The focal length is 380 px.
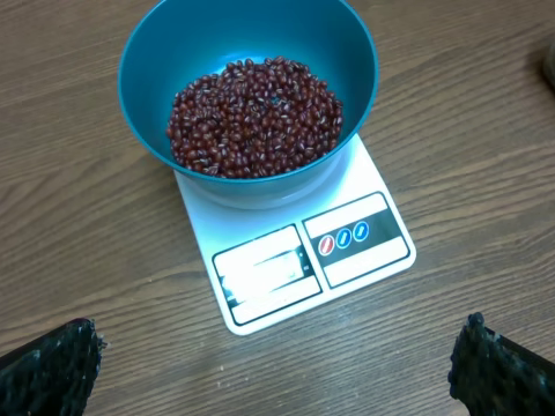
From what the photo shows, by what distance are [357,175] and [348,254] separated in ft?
0.213

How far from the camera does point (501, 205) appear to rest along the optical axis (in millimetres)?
310

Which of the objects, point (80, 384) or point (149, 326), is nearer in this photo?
point (80, 384)

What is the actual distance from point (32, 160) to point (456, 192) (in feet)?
1.235

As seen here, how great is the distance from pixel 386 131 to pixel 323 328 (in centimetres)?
18.3

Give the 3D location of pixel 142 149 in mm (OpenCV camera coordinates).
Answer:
(-122, -53, 342)

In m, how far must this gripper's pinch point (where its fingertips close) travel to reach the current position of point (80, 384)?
0.048

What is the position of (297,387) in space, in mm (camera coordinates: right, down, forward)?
(15, 129, 267)

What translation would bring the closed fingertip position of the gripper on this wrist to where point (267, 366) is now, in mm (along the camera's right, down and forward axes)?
(-7, 82, 178)

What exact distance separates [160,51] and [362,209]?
0.629ft

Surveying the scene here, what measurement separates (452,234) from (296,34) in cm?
20.5

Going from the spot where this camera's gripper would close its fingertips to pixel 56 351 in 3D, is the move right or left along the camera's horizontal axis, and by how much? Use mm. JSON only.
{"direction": "left", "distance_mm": 47}

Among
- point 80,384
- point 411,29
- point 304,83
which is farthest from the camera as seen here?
point 411,29

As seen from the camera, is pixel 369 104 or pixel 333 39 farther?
pixel 333 39

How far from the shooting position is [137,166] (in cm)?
33.6

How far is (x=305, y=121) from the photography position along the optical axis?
0.277 m

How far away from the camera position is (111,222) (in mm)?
318

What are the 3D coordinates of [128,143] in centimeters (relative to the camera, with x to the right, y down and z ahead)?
(-13.6, -5.9, 34.5)

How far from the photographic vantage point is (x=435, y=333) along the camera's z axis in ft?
0.907

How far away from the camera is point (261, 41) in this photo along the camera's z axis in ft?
1.017

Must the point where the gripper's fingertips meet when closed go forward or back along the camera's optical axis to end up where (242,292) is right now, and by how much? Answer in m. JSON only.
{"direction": "forward", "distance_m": 0.180}

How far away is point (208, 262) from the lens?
0.922ft

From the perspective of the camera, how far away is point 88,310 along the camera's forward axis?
0.293m

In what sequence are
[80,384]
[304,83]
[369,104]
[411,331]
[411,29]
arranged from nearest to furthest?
[80,384], [369,104], [411,331], [304,83], [411,29]

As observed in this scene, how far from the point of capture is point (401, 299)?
28.6 centimetres

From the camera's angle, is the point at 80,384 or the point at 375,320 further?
the point at 375,320

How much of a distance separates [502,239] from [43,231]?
380 millimetres
